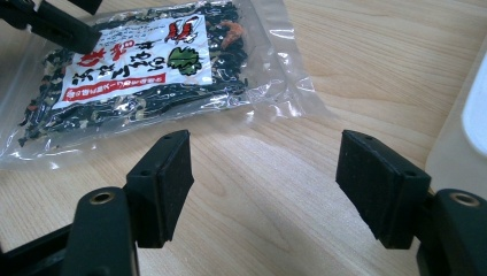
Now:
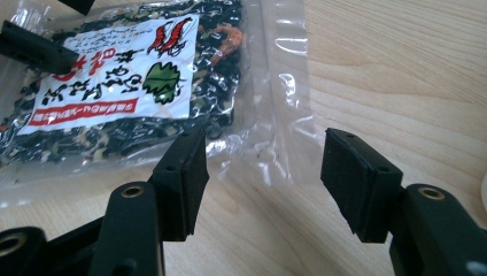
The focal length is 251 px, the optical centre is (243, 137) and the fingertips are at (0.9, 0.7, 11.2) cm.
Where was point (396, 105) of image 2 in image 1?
[359, 107]
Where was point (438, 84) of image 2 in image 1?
[391, 91]
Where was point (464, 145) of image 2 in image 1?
[413, 138]
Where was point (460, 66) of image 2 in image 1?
[407, 78]
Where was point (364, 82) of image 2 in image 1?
[333, 89]
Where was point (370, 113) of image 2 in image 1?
[338, 113]
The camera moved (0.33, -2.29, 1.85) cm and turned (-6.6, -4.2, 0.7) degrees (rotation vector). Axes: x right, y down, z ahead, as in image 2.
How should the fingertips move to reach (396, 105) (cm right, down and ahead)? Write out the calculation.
Same point in image 1: (359, 107)
Lens distortion: small
Corrected for the turn = (359, 107) rotated by (6.6, 4.2, -0.7) degrees = (384, 74)
Disparity in y = 74 - 105 = -31 px
Pixels from centre = 74 - 137 = -63 px
Depth = (focal length · move down - pixels from centre · move ahead) / disparity = (251 · (-2.29) - (-63) · 1.85) / (-31) = (-574.79 - (-116.55)) / (-31) = -458.24 / (-31) = 14.8 cm
Right of the camera ≈ 9.2 cm
Down from the camera ≈ -1.9 cm
Offset = (right, down, depth) - fingertips = (9.2, -1.9, 14.8) - (0.9, 0.7, 11.2) = (8.3, -2.6, 3.6) cm
Between the fingers? no
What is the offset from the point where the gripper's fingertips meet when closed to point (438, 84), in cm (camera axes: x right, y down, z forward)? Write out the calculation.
Same point in image 1: (391, 91)
Lens distortion: small
Corrected for the turn = (391, 91) rotated by (6.6, 4.2, -0.7) degrees = (421, 55)
Disparity in y = 55 - 84 = -29 px
Pixels from centre = 55 - 137 = -82 px
Depth = (focal length · move down - pixels from centre · move ahead) / disparity = (251 · (-2.29) - (-82) · 1.85) / (-29) = (-574.79 - (-151.7)) / (-29) = -423.09 / (-29) = 14.6 cm
Right of the camera ≈ 11.5 cm
Down from the camera ≈ -3.1 cm
Offset = (right, down, depth) - fingertips = (11.5, -3.1, 14.6) - (0.9, 0.7, 11.2) = (10.6, -3.8, 3.4) cm
Between the fingers? no
